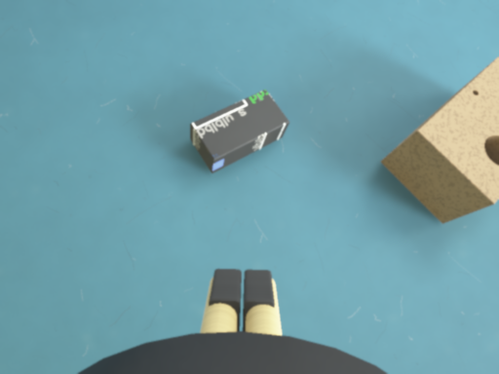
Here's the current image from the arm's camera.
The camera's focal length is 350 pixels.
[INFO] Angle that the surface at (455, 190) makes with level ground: 90 degrees
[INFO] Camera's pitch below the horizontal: 67 degrees
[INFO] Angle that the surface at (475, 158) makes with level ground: 0 degrees
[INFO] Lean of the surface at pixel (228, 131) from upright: 90 degrees
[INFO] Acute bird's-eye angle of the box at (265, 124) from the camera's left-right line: 33 degrees
